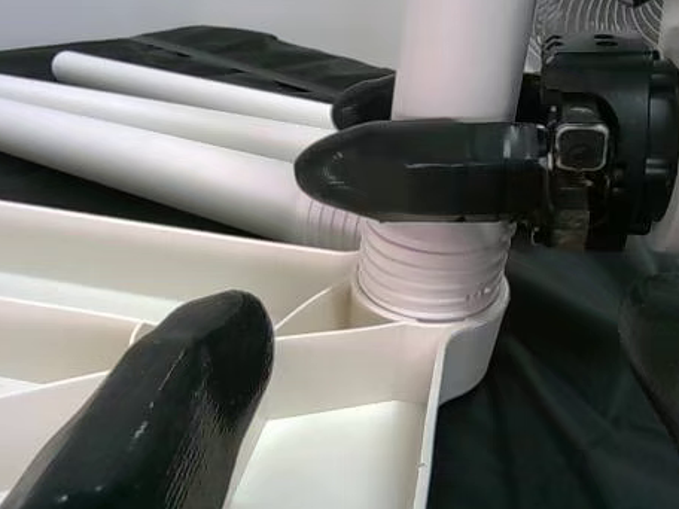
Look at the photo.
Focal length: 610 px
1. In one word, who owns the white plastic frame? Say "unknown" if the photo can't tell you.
Unknown
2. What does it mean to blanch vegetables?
Boil briefly, then chill in ice water
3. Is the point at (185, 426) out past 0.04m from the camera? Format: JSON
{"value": true}
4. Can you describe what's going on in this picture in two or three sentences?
A black robotic gripper is holding a pale tube with a ridged end at the rounded corner of a white plastic frame. More white tubes lie behind it on a black cloth. Another dark, rounded finger shows in the foreground.
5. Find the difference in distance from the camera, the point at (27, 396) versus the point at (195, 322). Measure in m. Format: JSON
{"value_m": 0.074}
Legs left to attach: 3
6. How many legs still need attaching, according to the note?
3 legs
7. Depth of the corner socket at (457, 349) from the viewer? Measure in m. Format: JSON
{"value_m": 0.191}
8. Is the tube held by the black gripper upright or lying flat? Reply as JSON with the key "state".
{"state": "upright"}
